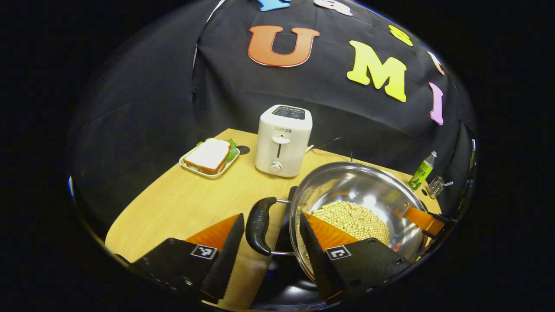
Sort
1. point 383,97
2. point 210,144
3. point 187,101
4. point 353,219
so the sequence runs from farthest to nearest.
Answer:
point 187,101
point 383,97
point 210,144
point 353,219

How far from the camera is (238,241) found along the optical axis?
0.349ft

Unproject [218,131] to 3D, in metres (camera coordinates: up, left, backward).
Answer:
(0.152, 0.299, -0.652)

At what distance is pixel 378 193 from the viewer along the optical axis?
215mm

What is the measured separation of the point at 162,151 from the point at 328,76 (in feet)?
2.790

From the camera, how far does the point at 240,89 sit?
53.4 cm

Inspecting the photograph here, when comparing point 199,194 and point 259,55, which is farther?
point 259,55

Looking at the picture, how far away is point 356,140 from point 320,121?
0.201 m

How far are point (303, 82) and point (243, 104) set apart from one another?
0.937ft

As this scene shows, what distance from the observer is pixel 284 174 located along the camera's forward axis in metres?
0.340

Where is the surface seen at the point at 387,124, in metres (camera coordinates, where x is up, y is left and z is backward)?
(0.181, -0.516, -0.476)

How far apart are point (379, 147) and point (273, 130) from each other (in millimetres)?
569

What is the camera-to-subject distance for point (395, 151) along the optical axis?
509 millimetres

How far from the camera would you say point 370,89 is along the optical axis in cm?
44.1

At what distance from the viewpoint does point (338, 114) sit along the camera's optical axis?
0.535 meters

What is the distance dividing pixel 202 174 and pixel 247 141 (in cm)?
24.3

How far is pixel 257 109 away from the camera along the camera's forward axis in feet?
1.906

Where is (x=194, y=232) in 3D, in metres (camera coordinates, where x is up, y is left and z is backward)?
(-0.150, 0.147, -0.182)

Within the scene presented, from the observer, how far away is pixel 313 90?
0.511m

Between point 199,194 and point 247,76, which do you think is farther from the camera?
point 247,76

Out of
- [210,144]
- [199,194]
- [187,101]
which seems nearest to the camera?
[199,194]

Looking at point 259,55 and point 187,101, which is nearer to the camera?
point 259,55

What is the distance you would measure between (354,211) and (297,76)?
577mm
